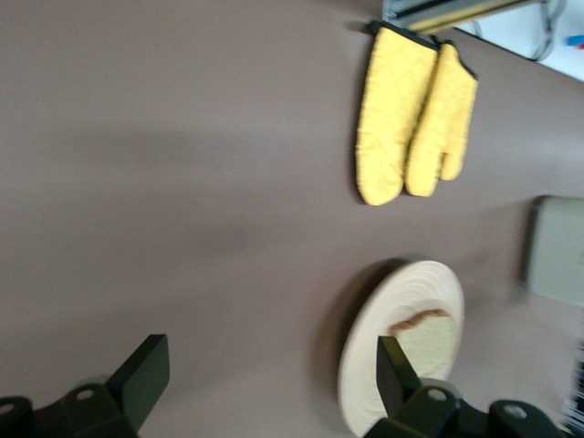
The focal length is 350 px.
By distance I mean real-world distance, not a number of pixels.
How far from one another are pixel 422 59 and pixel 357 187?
7.96 inches

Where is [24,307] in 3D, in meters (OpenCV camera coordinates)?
(-0.218, 0.068, 0.282)

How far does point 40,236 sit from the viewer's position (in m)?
0.281

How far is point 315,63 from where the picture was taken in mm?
415

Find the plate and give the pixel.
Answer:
(370, 365)

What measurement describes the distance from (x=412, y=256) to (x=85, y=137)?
0.502 metres

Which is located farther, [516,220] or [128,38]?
[516,220]

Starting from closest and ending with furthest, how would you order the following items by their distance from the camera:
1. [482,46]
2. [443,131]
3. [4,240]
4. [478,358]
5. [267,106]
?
[4,240]
[267,106]
[443,131]
[482,46]
[478,358]

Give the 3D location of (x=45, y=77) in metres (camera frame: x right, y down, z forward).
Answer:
(-0.191, -0.111, 0.267)

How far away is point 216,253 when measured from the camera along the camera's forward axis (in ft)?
1.242

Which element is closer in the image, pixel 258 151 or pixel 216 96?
pixel 216 96

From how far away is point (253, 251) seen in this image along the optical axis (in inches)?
15.97

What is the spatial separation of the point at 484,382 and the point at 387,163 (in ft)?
2.319

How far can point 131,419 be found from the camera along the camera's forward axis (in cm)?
11.8

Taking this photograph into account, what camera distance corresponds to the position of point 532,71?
75.8cm

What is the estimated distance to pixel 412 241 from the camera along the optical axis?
59.3 cm

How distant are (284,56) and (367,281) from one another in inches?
13.16

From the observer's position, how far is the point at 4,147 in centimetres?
26.0
